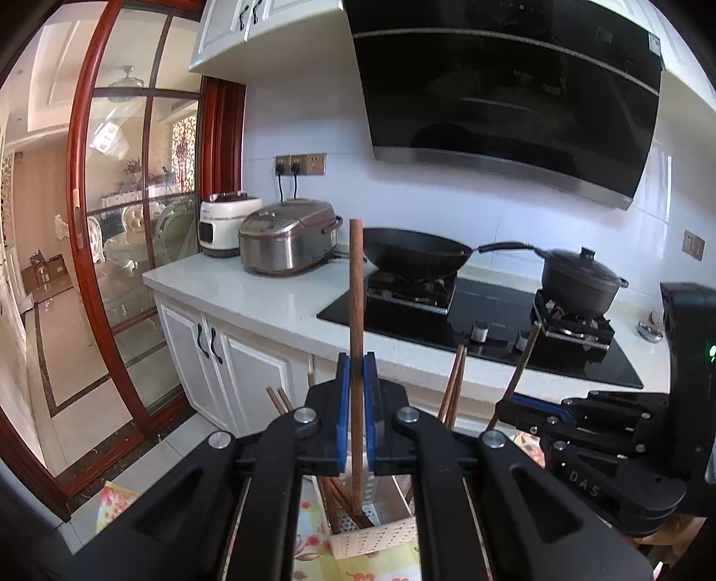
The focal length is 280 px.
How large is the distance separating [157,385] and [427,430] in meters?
1.52

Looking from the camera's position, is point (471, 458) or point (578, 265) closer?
point (471, 458)

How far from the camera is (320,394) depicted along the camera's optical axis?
0.09 metres

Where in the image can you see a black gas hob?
(470, 322)

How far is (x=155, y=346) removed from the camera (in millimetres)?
1061

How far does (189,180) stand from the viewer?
1.07 metres

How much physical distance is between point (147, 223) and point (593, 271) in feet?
5.07

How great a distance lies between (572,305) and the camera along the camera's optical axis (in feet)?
1.64

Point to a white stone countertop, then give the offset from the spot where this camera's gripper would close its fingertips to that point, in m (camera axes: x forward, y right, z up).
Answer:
(269,304), offset (0.517, -0.213, 0.010)

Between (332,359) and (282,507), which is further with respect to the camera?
(332,359)

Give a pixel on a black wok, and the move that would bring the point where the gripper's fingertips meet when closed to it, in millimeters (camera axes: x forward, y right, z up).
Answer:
(414,255), offset (430, 121, 116)

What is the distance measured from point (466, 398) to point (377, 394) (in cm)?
44.1

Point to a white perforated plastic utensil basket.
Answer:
(376, 539)

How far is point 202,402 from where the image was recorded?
100.9cm

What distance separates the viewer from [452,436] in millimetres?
66

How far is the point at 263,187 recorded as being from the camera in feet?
3.82

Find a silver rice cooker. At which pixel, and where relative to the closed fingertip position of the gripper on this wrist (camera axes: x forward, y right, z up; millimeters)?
[287, 239], offset (636, -200, 192)

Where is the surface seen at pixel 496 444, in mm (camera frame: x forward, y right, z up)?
(61, 39, -42)

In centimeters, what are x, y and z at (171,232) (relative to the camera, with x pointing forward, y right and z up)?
(105.4, -86.8, 29.1)

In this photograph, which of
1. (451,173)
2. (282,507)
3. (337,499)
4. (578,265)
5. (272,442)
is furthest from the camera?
(451,173)

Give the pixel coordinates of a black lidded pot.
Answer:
[580, 279]

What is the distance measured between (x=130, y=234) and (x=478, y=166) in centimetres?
132.8

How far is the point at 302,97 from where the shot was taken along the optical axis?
94.0cm
